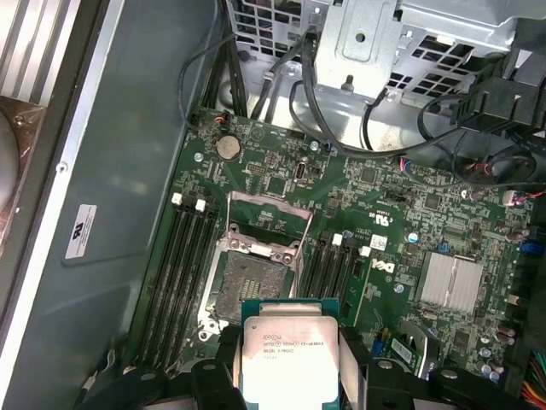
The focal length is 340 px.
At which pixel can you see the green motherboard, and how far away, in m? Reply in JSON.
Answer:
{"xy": [384, 193], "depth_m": 0.290}

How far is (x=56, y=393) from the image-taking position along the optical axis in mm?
206

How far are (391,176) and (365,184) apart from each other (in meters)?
0.023

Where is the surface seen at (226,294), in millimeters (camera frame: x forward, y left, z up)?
(285, 37, -72)

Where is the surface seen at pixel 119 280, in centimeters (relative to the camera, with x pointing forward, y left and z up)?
(25.0, 11.3, -5.3)

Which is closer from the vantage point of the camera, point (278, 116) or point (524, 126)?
point (524, 126)

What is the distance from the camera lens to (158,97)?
0.225 metres

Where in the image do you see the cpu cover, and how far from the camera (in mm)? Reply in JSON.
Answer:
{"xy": [266, 219], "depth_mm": 289}

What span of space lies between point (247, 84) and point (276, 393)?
10.20 inches

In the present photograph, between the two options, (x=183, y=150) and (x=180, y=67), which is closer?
(x=180, y=67)

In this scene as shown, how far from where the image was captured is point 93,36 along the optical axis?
0.485ft

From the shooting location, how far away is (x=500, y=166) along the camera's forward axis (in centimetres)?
28.6

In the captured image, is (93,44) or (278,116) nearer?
(93,44)

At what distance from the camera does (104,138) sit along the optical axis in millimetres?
169

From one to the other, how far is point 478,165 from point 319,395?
0.766ft

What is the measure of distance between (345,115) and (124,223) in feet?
0.678

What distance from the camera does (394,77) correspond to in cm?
28.3

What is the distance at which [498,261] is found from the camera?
0.929ft

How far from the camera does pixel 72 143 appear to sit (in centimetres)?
14.6
